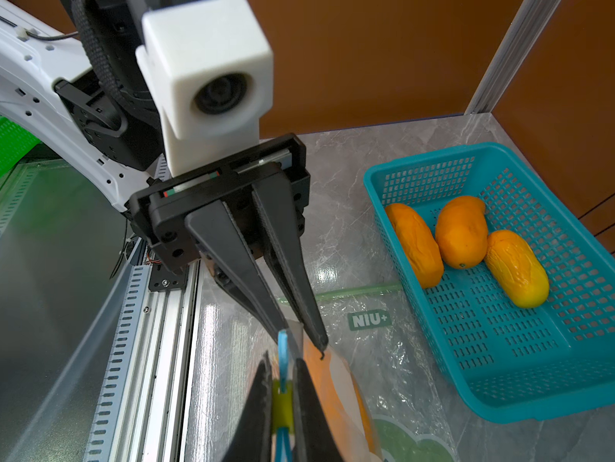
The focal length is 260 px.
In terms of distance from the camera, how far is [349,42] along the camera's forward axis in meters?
0.560

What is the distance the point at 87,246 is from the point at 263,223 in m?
0.582

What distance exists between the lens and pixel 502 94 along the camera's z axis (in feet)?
2.216

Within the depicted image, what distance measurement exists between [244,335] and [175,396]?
0.418ft

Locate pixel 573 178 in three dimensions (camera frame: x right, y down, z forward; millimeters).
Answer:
(506, -94, 548)

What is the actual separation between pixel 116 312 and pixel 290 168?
0.471 meters

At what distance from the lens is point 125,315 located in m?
0.437

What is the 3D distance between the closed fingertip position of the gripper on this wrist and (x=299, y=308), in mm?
34

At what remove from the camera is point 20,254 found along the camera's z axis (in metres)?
0.499

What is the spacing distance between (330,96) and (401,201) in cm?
31.4

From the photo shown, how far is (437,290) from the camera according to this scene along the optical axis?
1.517 ft

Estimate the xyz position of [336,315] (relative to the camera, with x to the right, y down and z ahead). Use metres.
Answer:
(0.046, 0.130, 0.441)

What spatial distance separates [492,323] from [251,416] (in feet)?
1.575

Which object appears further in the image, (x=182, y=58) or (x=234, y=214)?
(x=234, y=214)

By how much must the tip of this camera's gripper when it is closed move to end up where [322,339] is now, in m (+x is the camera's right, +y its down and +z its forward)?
(0.015, -0.003, 0.024)

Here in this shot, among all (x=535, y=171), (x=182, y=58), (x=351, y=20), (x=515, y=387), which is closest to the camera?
(x=182, y=58)

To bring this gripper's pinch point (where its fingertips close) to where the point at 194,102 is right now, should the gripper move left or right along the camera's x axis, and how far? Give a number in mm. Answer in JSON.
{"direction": "left", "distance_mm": 29}

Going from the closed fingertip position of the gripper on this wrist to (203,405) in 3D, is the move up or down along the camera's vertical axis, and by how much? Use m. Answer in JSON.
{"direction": "down", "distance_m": 0.192}

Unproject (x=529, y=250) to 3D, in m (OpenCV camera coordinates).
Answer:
(0.340, 0.028, 0.438)

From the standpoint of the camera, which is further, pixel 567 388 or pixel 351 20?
pixel 351 20

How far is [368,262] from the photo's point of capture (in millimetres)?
489

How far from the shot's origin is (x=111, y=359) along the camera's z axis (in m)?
0.402

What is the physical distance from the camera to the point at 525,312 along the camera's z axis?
1.456 feet

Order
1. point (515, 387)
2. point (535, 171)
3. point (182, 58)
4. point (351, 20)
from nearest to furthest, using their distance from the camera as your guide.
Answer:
point (182, 58)
point (515, 387)
point (351, 20)
point (535, 171)

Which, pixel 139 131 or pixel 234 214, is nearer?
pixel 234 214

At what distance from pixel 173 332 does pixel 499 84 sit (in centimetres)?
88.5

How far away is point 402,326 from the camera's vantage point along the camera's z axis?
431mm
